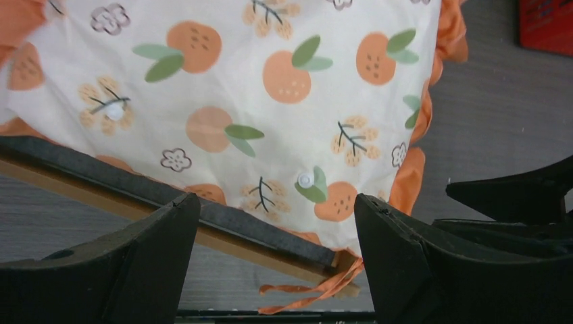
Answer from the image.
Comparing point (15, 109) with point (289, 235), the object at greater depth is point (289, 235).
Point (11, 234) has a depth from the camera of 12 inches.
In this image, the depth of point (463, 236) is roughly 10 inches.
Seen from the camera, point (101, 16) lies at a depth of 8 inches.
